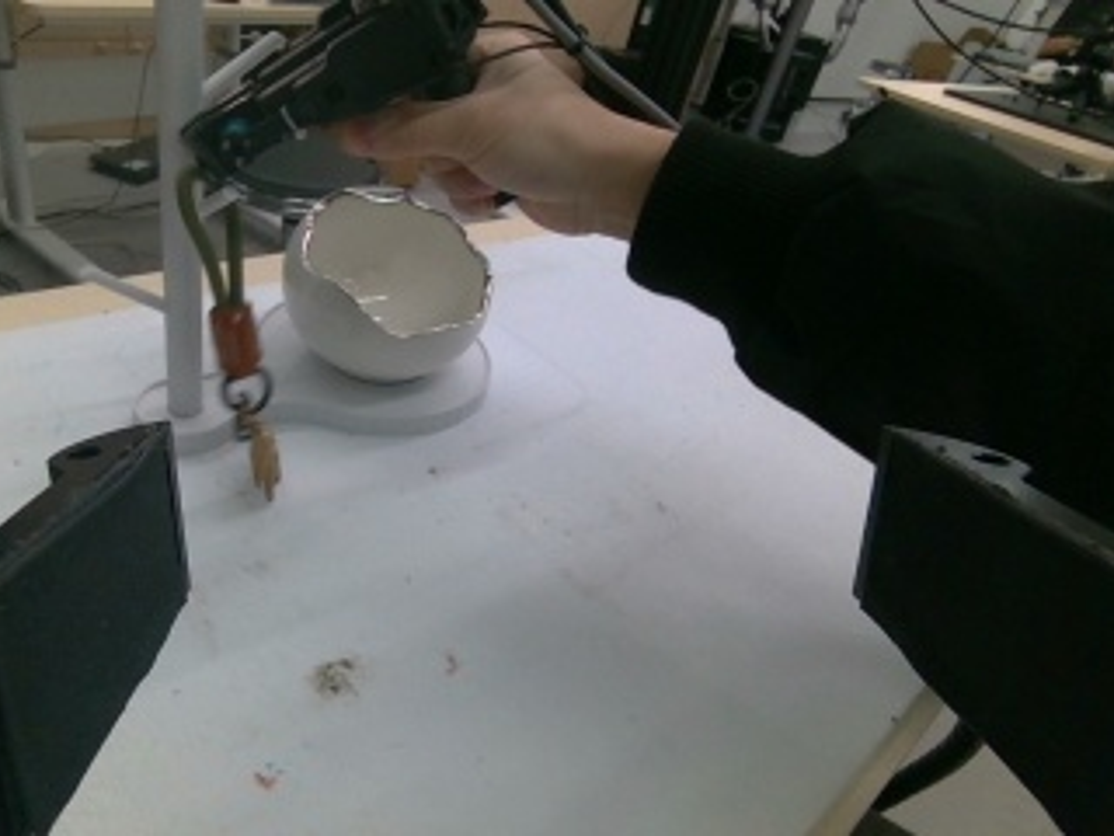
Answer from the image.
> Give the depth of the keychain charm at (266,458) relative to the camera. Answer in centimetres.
The z-distance from the camera to the keychain charm at (266,458) is 40.9 centimetres.
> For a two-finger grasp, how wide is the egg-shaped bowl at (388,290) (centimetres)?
The real-world width of the egg-shaped bowl at (388,290) is close to 13.4 centimetres.
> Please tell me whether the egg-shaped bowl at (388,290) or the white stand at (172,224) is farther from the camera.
Comparing how far the egg-shaped bowl at (388,290) and the white stand at (172,224) are from the camera, the farther is the egg-shaped bowl.
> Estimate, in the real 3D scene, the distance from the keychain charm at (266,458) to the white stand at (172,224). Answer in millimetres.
The keychain charm at (266,458) and the white stand at (172,224) sit about 129 millimetres from each other.
